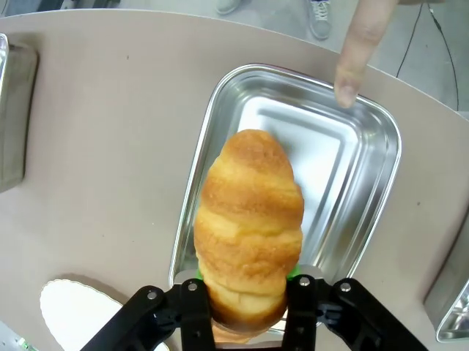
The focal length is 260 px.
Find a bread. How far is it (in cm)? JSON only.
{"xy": [249, 216], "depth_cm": 9.7}
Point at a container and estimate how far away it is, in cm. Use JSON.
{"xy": [330, 164], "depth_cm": 20.5}
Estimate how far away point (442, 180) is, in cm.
19.5
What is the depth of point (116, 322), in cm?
8.0
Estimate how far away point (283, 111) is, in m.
0.200
